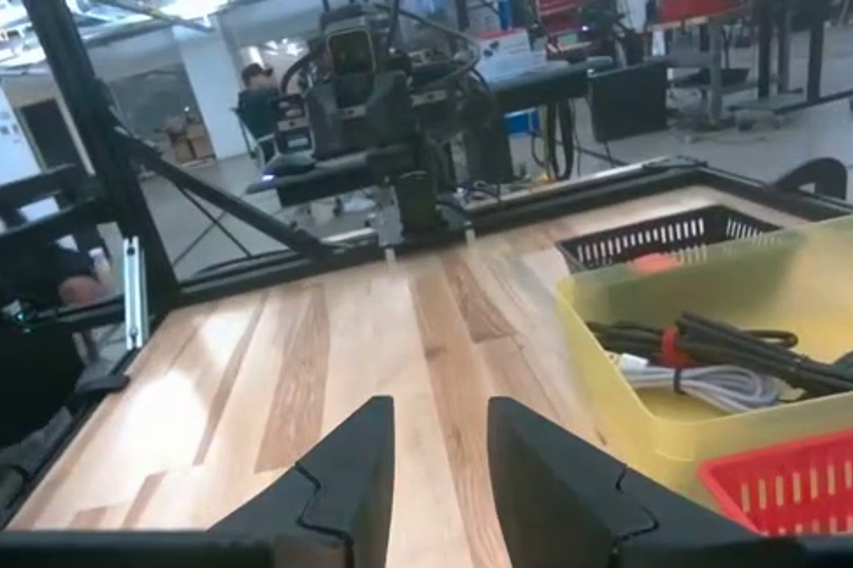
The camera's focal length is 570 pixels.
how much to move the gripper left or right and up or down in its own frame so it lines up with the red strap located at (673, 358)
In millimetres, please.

The sideways and vertical offset from the gripper's axis to the red strap located at (673, 358) is 171 millimetres right and 95 millimetres down.

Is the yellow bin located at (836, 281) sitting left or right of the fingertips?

Right, as far as I can tell.

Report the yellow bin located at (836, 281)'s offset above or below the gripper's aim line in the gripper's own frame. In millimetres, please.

For the arm to point straight at the yellow bin located at (836, 281), its up/down shift in the end effector's frame is 64 millimetres down.

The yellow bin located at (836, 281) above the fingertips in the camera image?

Yes.

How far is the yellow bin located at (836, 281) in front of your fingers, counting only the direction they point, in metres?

Around 0.302 metres to go.

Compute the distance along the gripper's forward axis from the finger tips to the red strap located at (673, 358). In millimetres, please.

The red strap located at (673, 358) is 235 millimetres ahead.

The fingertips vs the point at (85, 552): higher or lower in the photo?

In the photo, the fingertips appear higher than the point at (85, 552).

